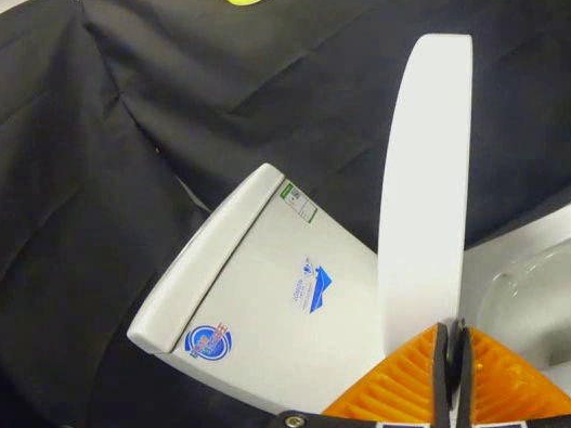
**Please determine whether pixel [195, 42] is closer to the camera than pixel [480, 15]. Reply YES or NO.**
NO

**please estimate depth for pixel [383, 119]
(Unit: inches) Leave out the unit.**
36.9

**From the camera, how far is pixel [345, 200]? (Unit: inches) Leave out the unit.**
42.4

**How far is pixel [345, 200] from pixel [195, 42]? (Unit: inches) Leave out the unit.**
29.6

